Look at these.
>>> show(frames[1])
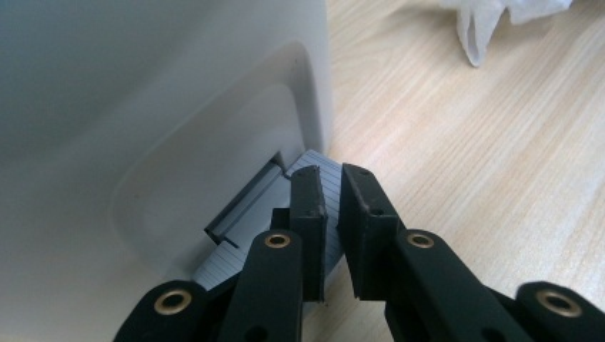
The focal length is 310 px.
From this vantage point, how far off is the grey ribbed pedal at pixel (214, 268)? about 88 mm
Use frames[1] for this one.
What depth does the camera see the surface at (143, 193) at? about 64 mm
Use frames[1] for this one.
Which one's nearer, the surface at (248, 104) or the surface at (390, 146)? the surface at (248, 104)
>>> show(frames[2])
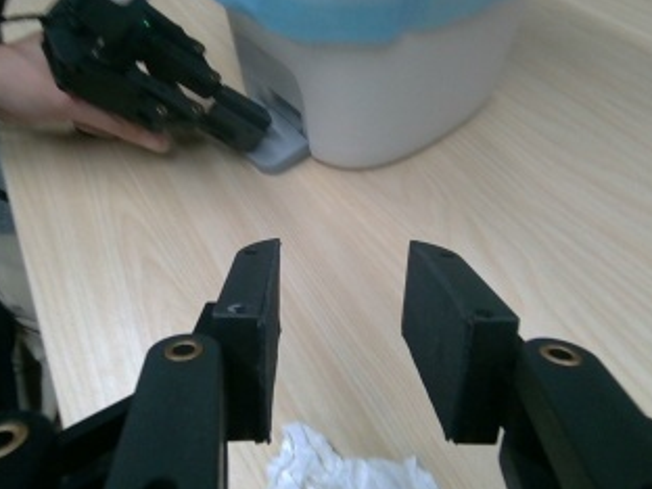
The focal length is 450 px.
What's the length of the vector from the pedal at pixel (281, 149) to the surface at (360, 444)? about 193 mm
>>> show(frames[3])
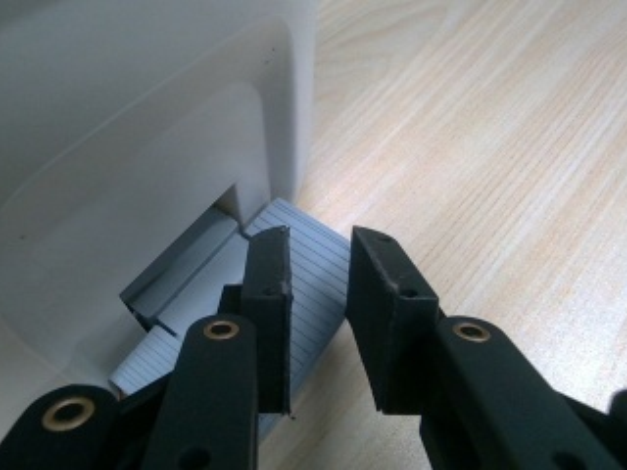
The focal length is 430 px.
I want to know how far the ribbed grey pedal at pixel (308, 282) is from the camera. about 103 mm
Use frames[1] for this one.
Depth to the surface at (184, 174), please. about 71 mm
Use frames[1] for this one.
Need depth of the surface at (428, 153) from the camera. about 145 mm
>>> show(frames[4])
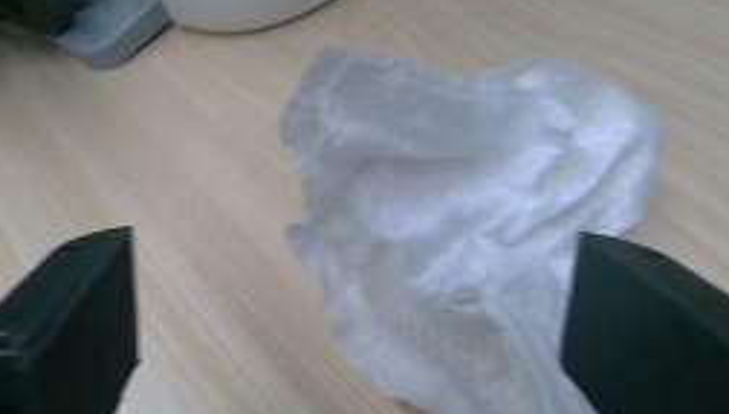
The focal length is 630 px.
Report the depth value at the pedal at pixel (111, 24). about 226 mm
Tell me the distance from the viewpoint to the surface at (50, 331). about 63 mm
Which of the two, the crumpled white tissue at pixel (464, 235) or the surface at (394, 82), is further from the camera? the crumpled white tissue at pixel (464, 235)
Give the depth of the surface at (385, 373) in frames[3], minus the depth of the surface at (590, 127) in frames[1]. -66 mm
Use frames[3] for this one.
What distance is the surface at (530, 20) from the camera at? about 219 mm
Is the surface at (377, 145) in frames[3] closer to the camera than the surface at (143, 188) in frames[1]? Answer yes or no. no
